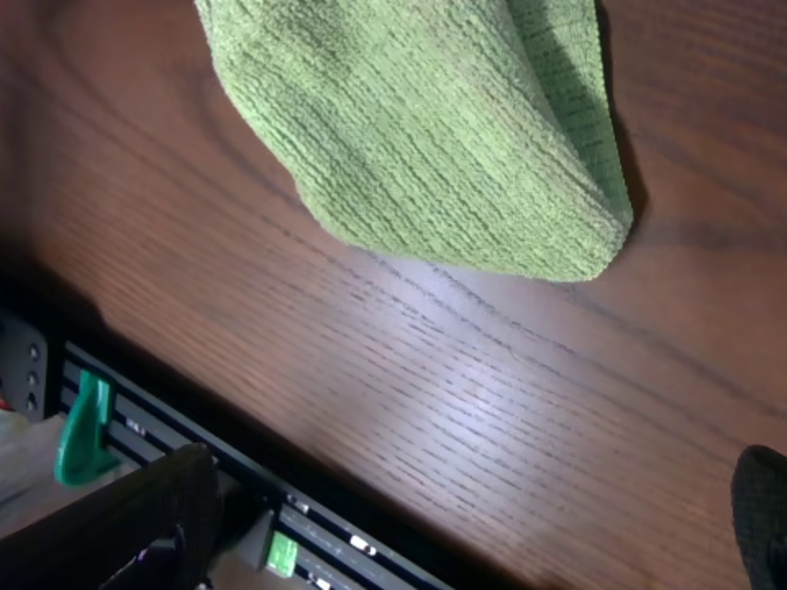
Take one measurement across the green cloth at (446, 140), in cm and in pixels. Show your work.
Real size: about 13.5 cm
Edges: (264, 140), (614, 140)
Size in pixels = 614 - 264 = 350 px
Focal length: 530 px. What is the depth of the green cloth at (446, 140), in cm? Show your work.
Distance = focal length * real size / size in pixels = 530 * 13.5 / 350 = 20.4 cm
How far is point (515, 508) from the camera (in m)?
0.25
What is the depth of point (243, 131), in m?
0.26
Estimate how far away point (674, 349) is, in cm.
20.9
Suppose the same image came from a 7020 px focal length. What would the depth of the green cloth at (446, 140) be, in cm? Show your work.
Distance = focal length * real size / size in pixels = 7020 * 13.5 / 350 = 270.8 cm
